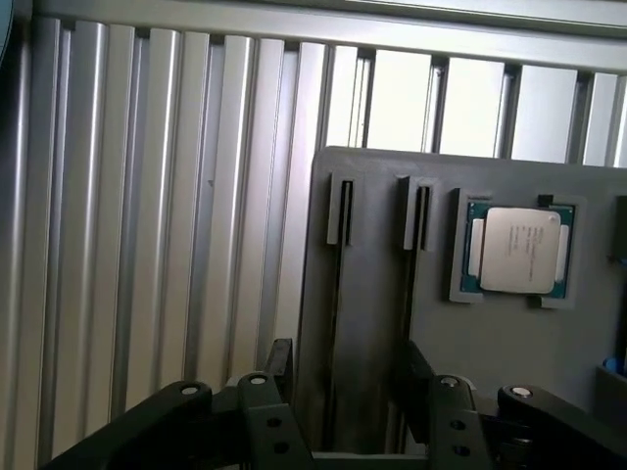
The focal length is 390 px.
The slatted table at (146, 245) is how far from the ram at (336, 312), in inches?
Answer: 4.3 inches
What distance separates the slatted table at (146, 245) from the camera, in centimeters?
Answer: 21.2 centimeters
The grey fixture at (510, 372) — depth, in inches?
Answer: 8.2 inches
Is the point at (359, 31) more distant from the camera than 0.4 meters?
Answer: no
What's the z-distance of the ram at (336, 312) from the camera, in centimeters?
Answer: 20.2 centimeters
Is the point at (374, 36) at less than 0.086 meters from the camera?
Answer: no
